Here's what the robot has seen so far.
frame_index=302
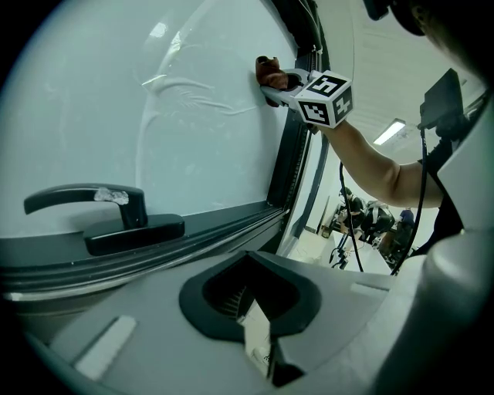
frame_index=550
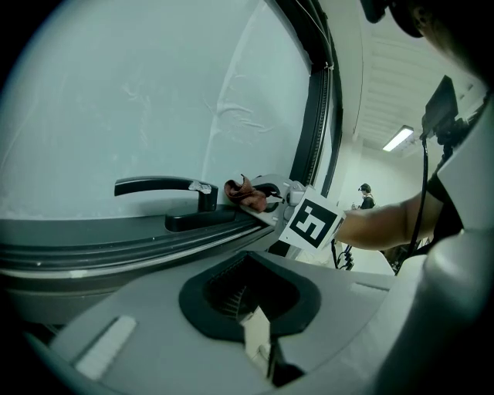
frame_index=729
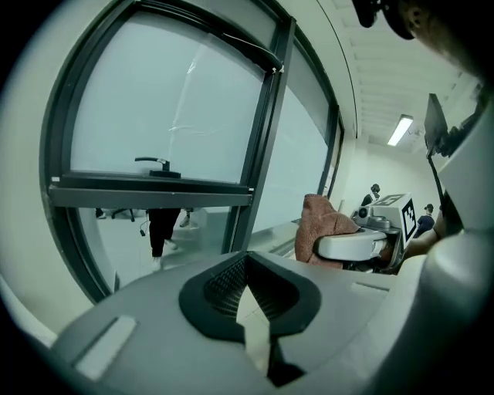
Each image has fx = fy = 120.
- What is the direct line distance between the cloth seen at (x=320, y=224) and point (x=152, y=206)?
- 0.496 m.
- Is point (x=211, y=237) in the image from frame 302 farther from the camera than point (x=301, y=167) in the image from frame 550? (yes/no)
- No.
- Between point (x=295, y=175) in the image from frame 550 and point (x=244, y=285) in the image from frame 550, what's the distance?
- 0.465 m.
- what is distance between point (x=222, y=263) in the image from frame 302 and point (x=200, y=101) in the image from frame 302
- 0.215 m.
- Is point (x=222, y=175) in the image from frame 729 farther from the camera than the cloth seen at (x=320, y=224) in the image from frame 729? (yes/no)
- Yes.
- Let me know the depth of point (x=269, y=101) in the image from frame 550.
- 0.249 m.
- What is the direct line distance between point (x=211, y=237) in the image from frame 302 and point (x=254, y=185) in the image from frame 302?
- 0.221 m.
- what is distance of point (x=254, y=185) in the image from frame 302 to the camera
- 0.347 m.
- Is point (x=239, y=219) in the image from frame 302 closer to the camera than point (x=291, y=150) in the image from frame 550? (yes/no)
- Yes.
